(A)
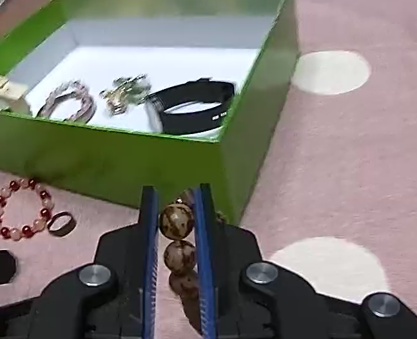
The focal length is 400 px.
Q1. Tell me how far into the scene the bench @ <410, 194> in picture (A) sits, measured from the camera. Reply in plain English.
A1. The bench @ <410, 194> in picture (A) appears at a camera distance of 0.230 m.

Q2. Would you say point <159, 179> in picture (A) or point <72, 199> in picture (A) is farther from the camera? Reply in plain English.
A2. Between point <159, 179> in picture (A) and point <72, 199> in picture (A), the object deeper in the scene is point <72, 199> in picture (A).

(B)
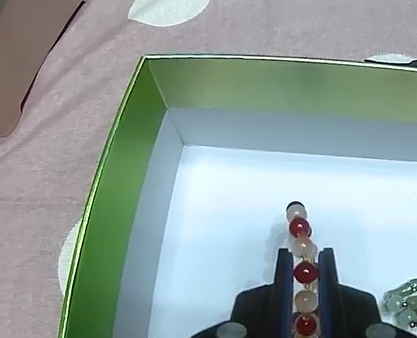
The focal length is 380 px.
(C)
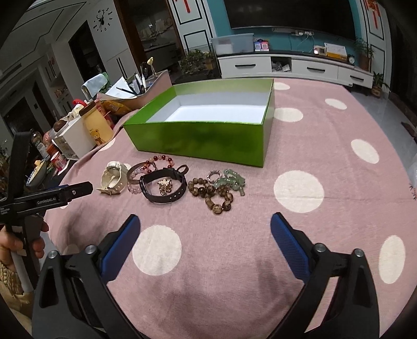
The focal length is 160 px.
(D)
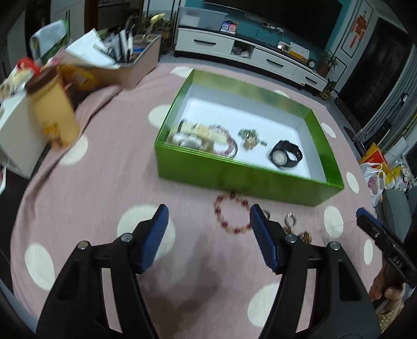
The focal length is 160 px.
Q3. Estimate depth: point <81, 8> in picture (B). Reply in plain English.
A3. Seen from the camera, point <81, 8> in picture (B) lies at a depth of 0.307 m.

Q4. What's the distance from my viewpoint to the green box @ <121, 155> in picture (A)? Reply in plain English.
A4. The green box @ <121, 155> in picture (A) has a depth from the camera of 0.222 m.

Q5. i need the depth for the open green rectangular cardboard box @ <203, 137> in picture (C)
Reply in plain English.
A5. Looking through the camera, the open green rectangular cardboard box @ <203, 137> in picture (C) is about 0.231 m away.

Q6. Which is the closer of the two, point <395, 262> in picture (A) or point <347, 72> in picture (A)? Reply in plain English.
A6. In the depth comparison of point <395, 262> in picture (A) and point <347, 72> in picture (A), the closer one is point <395, 262> in picture (A).

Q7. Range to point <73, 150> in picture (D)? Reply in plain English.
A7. Point <73, 150> in picture (D) sits 0.198 m from the camera.

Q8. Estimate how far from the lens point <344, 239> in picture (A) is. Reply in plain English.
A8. Point <344, 239> in picture (A) has a depth from the camera of 0.221 m.

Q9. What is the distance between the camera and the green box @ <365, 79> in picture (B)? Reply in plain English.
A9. The estimated depth of the green box @ <365, 79> in picture (B) from the camera is 0.137 m.

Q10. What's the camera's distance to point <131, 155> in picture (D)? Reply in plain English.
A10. By my estimate, point <131, 155> in picture (D) is 0.221 m from the camera.

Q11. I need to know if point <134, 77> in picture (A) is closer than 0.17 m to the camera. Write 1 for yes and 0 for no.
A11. 0

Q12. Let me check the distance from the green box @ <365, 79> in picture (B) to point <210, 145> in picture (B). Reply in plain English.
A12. The direct distance between the green box @ <365, 79> in picture (B) and point <210, 145> in picture (B) works out to 0.095 m.

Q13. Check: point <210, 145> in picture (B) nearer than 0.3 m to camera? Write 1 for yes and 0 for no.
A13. 1

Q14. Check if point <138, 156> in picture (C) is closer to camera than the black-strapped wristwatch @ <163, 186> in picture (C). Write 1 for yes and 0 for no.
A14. 0

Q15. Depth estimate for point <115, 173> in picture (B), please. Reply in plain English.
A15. The camera is separated from point <115, 173> in picture (B) by 0.142 m.

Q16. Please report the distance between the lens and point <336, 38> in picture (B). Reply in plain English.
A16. Measured from the camera, point <336, 38> in picture (B) is 0.239 m away.

